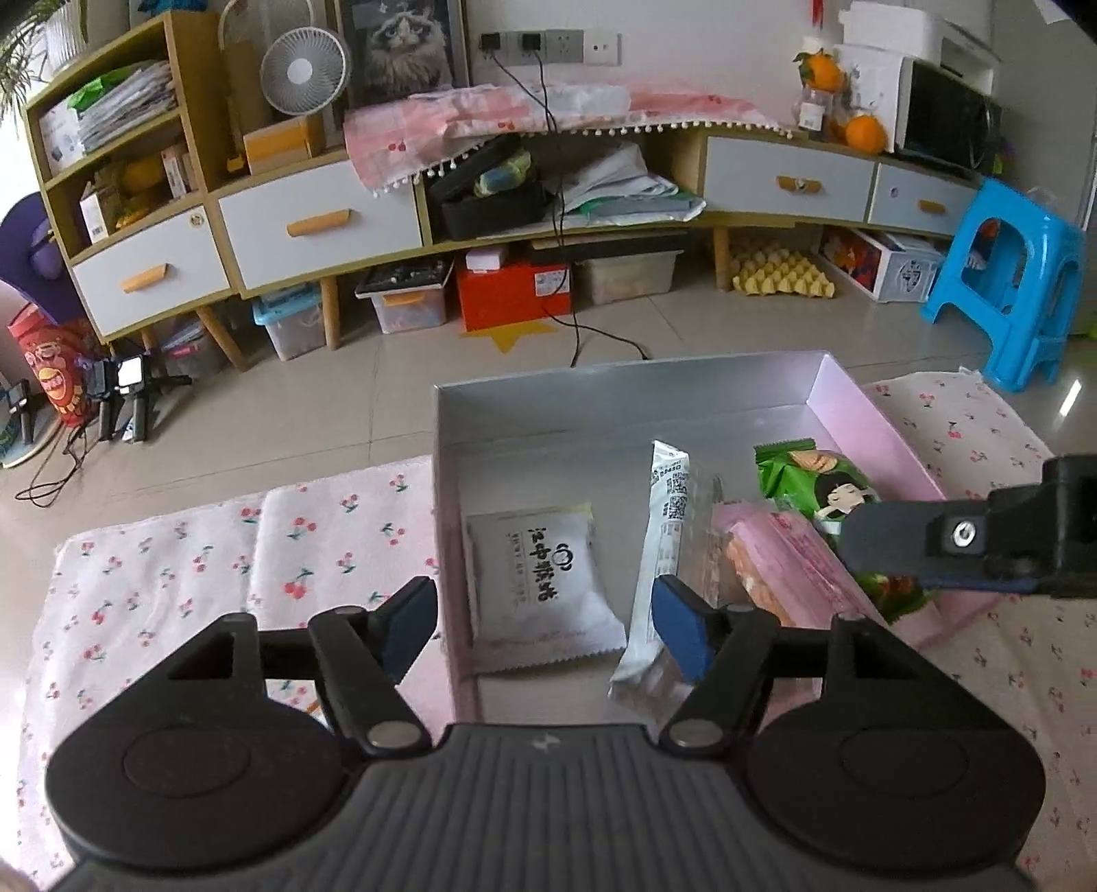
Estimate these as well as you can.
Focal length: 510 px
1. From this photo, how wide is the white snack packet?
5.4 centimeters
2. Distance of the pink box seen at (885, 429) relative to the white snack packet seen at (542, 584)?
Roughly 21.2 centimeters in a straight line.
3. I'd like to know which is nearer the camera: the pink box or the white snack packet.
The white snack packet, it seems.
